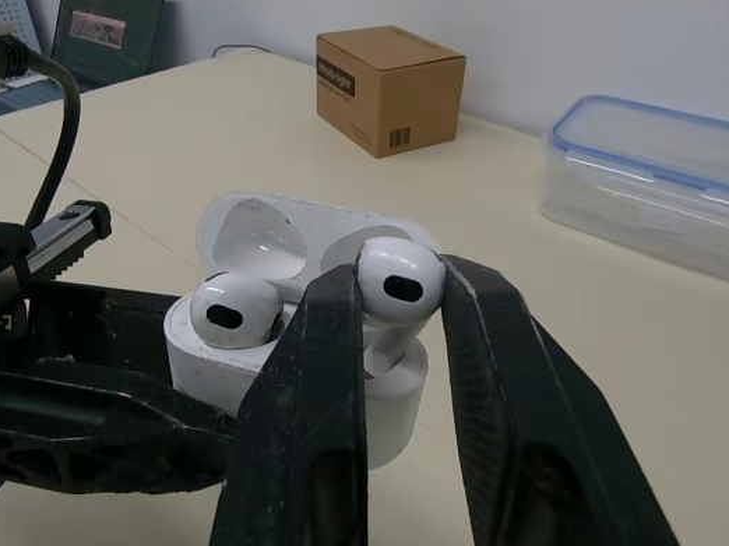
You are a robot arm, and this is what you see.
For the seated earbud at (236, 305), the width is 1.7 cm.
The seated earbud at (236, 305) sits 9.8 cm from the camera.
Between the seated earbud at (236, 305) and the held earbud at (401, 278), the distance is 3.0 cm.
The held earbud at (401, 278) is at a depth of 9.2 cm.
